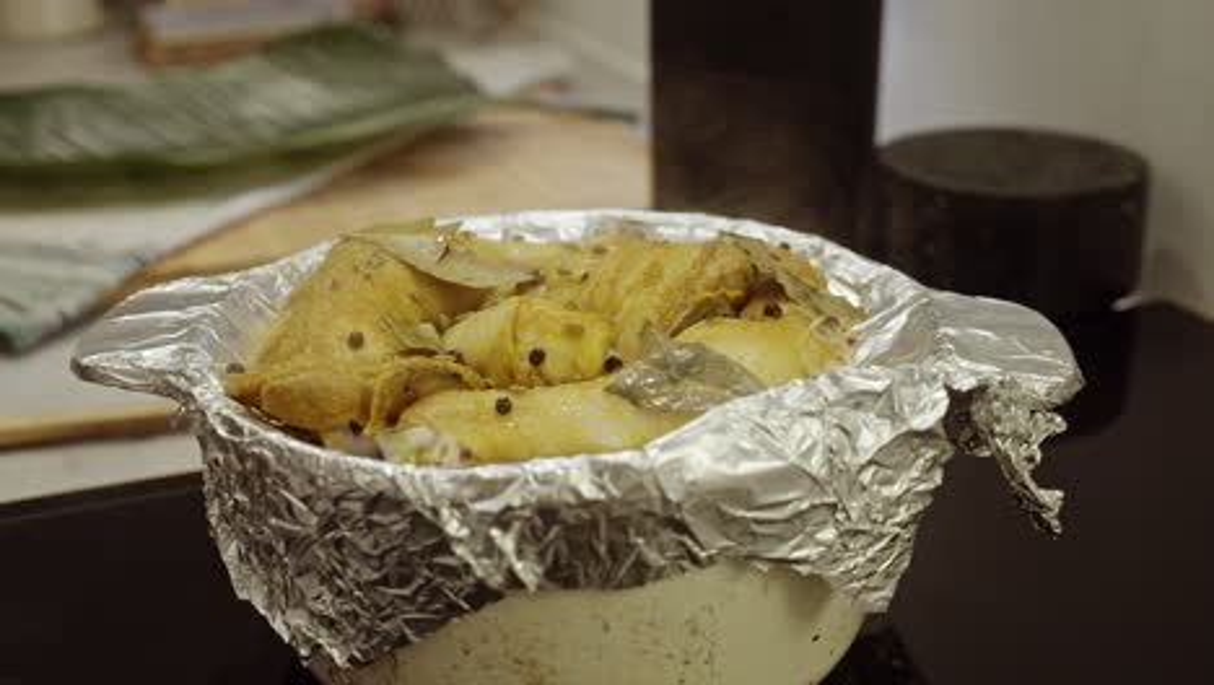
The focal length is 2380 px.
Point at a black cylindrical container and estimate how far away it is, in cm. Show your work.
Location: (1015, 216)
Edges: (878, 193), (1142, 237)
Span in the image = sqrt((1142 - 878)**2 + (237 - 193)**2) = 268 px
Real span ~ 12.0 cm
Depth = focal length * real span / span in the image = 2380 * 12.0 / 268 = 106.6 cm
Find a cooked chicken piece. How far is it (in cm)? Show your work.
Location: (595, 403)
Edges: (392, 455), (828, 341)
Span in the image = sqrt((828 - 392)**2 + (455 - 341)**2) = 451 px
Real span ~ 13.1 cm
Depth = focal length * real span / span in the image = 2380 * 13.1 / 451 = 69.1 cm
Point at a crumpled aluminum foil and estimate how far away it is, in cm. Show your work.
Location: (603, 507)
Edges: (206, 483), (1054, 429)
Span in the image = sqrt((1054 - 206)**2 + (483 - 429)**2) = 850 px
Real span ~ 24.6 cm
Depth = focal length * real span / span in the image = 2380 * 24.6 / 850 = 68.9 cm
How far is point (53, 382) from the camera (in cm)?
106.9
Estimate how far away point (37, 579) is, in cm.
86.8
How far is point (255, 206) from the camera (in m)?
1.31
